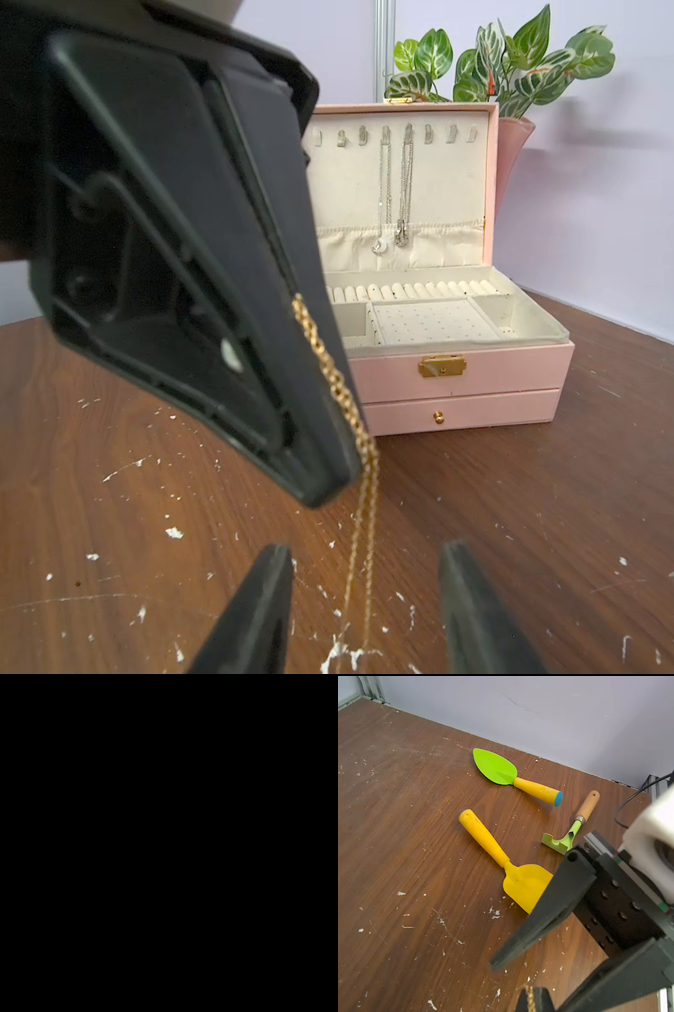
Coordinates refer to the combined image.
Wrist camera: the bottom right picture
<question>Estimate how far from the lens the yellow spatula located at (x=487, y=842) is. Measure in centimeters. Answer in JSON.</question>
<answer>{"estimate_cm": 33.9}</answer>
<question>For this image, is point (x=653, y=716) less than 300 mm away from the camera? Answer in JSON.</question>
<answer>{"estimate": false}</answer>
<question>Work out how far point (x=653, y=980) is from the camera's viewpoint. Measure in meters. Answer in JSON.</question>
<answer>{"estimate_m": 0.095}</answer>
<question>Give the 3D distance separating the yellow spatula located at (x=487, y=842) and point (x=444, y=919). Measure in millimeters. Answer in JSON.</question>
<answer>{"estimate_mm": 118}</answer>
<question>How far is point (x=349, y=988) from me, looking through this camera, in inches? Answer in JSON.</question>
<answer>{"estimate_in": 9.5}</answer>
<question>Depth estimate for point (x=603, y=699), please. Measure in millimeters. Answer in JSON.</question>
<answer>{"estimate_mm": 456}</answer>
